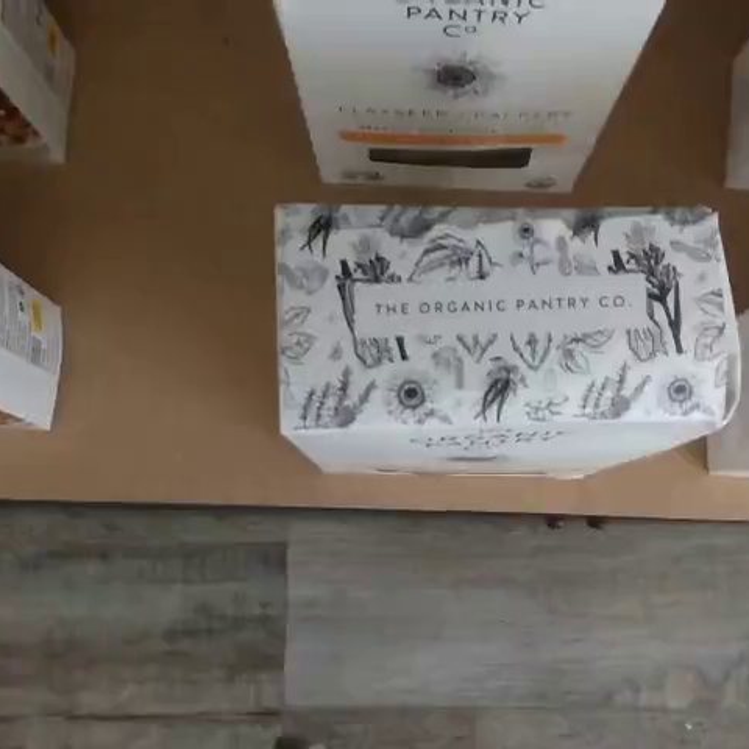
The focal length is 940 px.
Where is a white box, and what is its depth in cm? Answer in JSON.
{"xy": [473, 94], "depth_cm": 34.3}
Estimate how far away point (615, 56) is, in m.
0.321
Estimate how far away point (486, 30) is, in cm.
30.1
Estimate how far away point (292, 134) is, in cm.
45.5
